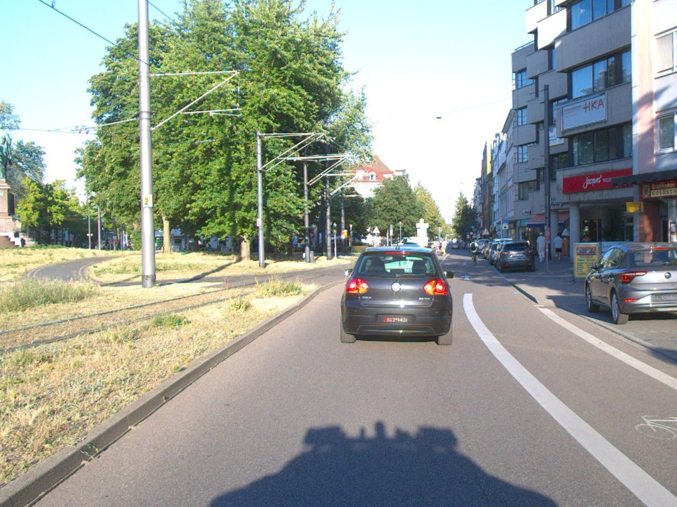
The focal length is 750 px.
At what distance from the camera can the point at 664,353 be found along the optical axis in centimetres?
1034

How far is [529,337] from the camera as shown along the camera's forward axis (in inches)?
481

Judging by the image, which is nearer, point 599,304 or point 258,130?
point 599,304

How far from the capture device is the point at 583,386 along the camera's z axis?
26.4 ft

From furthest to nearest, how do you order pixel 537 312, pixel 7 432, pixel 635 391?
pixel 537 312, pixel 635 391, pixel 7 432

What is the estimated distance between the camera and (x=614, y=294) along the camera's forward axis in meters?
14.0

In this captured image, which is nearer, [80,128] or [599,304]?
[599,304]

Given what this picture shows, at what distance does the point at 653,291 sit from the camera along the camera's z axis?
13.3 meters

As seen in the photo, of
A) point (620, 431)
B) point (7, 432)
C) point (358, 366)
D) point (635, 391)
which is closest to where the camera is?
point (7, 432)

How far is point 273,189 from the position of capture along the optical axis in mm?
43925

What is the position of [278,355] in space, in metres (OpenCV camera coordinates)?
(-0.80, 1.32, 10.22)

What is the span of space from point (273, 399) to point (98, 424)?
6.16 ft

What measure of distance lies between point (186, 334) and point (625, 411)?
718 centimetres

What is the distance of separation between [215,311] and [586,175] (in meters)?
32.8

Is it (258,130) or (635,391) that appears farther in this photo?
(258,130)

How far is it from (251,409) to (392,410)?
51.3 inches

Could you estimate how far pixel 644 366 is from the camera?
9343mm

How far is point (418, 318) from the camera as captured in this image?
10.3 metres

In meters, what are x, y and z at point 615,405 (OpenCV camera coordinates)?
(2.68, 1.41, 7.17)

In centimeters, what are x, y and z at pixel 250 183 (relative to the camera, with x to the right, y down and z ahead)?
(-526, -397, 4518)

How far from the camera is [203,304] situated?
60.7 feet

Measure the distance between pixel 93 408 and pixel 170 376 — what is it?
1.36 meters

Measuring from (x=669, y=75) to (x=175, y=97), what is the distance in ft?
83.3
